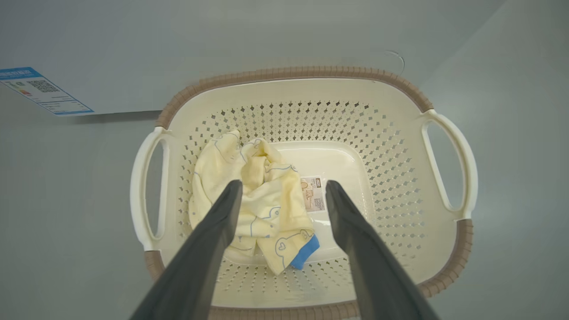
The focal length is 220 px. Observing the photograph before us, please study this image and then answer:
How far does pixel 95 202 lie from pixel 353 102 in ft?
1.398

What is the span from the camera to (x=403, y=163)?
0.278 m

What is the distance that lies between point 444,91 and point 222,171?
1.582ft

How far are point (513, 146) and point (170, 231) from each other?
0.628 metres

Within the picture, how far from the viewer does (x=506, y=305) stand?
1.101 ft

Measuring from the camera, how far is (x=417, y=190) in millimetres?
256

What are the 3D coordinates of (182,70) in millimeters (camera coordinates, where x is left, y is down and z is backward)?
(130, -107, -275)

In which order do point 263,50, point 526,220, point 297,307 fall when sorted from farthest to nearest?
point 526,220
point 263,50
point 297,307

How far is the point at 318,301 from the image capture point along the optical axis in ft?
0.629

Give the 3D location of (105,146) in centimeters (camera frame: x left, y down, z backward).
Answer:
(30.7, -1.2, -36.5)

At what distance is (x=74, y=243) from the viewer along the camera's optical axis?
1.049 feet

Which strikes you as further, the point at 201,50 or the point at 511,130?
the point at 511,130

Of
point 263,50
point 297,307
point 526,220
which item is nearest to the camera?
point 297,307

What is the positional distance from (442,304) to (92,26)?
581 mm

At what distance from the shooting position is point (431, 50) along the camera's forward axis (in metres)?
0.272

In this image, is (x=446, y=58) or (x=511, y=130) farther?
(x=511, y=130)

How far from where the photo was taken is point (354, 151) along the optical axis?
0.372 metres

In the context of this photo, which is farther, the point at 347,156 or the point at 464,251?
the point at 347,156

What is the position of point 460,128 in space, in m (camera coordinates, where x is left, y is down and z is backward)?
(-0.353, -0.052, -0.431)

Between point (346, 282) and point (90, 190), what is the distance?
0.405 metres

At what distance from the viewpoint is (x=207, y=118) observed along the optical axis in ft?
0.919

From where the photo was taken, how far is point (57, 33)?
0.669 feet

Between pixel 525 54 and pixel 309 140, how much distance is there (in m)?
0.645
